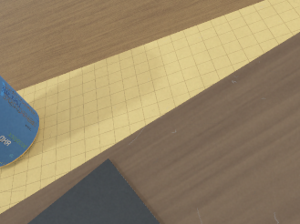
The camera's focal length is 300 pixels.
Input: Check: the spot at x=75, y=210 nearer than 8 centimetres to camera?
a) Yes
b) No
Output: b)
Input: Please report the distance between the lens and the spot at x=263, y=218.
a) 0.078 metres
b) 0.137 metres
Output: b)
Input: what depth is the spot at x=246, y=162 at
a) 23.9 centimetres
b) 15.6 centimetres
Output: b)
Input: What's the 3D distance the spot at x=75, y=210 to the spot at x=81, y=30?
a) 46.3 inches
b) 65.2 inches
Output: b)
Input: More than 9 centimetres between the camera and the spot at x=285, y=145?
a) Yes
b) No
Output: a)
